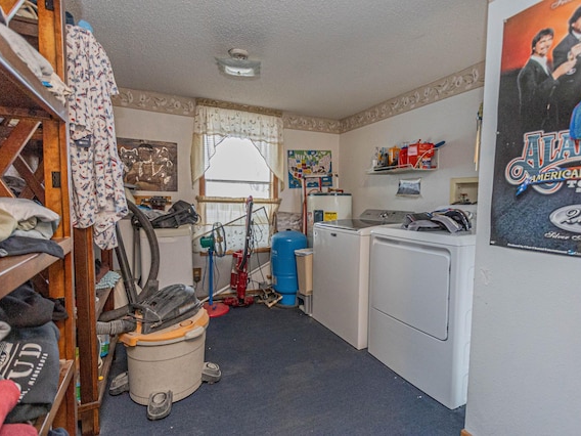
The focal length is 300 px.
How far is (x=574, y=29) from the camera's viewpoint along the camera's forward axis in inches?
41.7

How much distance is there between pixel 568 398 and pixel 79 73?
232 cm

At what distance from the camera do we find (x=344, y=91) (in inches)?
122

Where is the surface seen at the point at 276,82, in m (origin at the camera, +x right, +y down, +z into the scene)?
(-0.13, -1.28, 2.89)

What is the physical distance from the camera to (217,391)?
194 cm

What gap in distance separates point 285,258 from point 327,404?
1720 mm

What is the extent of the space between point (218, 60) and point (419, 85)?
1.90 meters

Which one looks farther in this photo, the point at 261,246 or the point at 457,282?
the point at 261,246

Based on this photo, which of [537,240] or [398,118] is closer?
[537,240]

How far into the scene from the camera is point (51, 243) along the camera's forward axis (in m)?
0.74

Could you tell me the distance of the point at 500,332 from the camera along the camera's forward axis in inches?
52.5

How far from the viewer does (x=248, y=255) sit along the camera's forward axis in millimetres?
3452

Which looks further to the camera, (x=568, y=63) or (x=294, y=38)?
(x=294, y=38)

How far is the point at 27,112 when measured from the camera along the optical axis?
89 cm

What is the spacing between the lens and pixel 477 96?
245 cm

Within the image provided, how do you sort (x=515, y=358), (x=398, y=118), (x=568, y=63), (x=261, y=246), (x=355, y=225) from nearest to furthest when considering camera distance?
(x=568, y=63) → (x=515, y=358) → (x=355, y=225) → (x=398, y=118) → (x=261, y=246)

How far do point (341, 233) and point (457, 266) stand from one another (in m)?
1.04

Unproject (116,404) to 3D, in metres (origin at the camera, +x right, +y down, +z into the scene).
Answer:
(-1.03, 1.10, 1.82)

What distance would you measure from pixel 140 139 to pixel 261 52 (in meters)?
1.69

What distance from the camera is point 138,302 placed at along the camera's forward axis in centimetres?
197

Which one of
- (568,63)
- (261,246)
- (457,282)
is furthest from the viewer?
(261,246)

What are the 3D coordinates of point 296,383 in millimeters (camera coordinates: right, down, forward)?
(39, 1094, 2013)

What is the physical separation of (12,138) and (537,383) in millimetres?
2024
